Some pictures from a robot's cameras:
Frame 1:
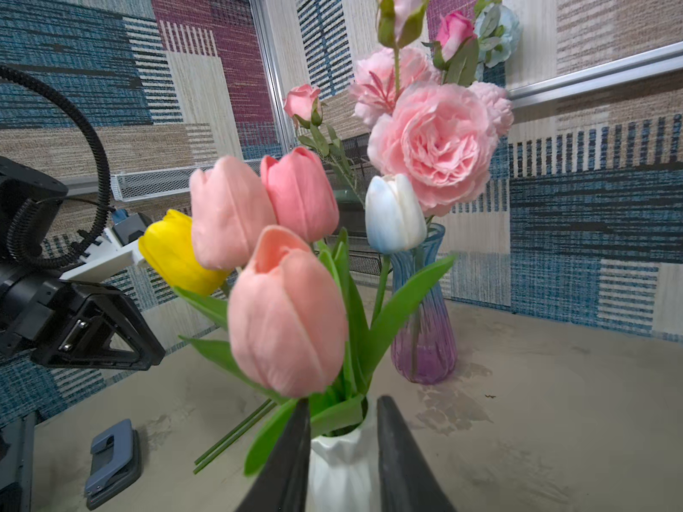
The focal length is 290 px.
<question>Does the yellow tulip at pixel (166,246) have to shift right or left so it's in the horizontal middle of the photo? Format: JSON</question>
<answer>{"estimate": "right"}</answer>
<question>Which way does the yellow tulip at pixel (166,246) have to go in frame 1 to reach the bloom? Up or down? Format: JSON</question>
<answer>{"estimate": "down"}</answer>
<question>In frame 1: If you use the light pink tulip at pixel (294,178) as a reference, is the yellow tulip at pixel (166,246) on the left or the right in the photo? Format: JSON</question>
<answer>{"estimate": "left"}</answer>
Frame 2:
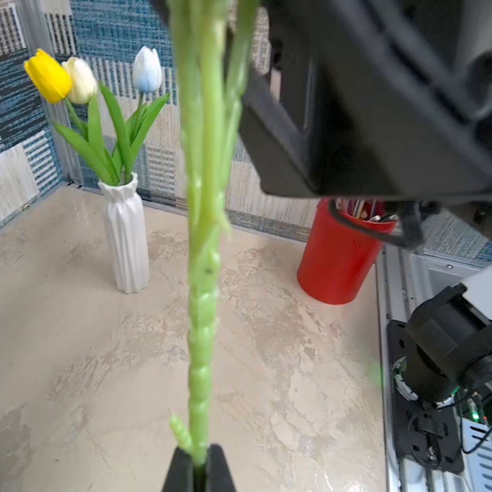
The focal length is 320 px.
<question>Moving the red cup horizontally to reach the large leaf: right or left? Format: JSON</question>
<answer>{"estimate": "left"}</answer>
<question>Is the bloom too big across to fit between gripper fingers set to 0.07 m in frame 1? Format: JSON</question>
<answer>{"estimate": false}</answer>
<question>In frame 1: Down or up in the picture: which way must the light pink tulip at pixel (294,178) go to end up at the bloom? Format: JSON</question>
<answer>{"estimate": "down"}</answer>
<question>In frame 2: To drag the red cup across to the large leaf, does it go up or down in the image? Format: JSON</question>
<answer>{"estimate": "up"}</answer>
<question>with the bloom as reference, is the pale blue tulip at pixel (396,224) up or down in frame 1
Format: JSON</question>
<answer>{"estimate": "up"}</answer>
